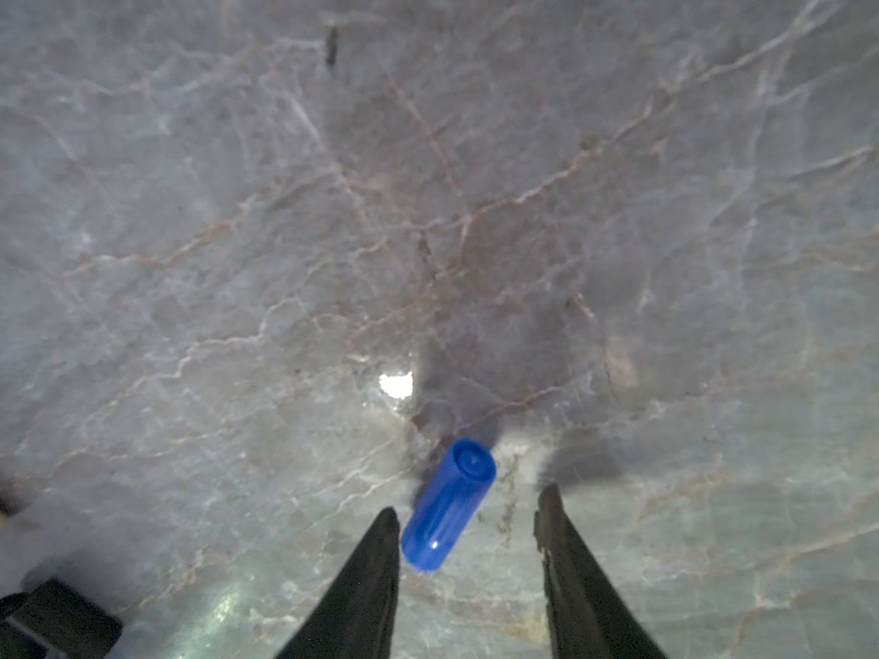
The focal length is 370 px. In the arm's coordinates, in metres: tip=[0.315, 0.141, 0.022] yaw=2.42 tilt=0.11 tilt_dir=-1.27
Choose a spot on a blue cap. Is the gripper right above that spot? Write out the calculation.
Blue cap: pixel (459, 486)
Where the gripper would land: (466, 528)
Offset right in the image ≈ -0.001 m
Offset up in the image ≈ 0.012 m
Image right, in the arm's axes = (cos(yaw), sin(yaw)) = (cos(2.42), sin(2.42)) = (-0.751, 0.661)
Image up, in the arm's axes = (-sin(yaw), cos(yaw)) = (-0.661, -0.751)
Move = offset right × image right + offset up × image up = -0.001 × (-0.751, 0.661) + 0.012 × (-0.661, -0.751) = (-0.007, -0.010) m
Goal = tip + move = (0.315, 0.141) + (-0.007, -0.010) = (0.308, 0.131) m
Length of the move = √((-0.007)² + (-0.010)²) = 0.012 m
Lined up (within 0.02 m)? 0.012 < 0.02, so yes
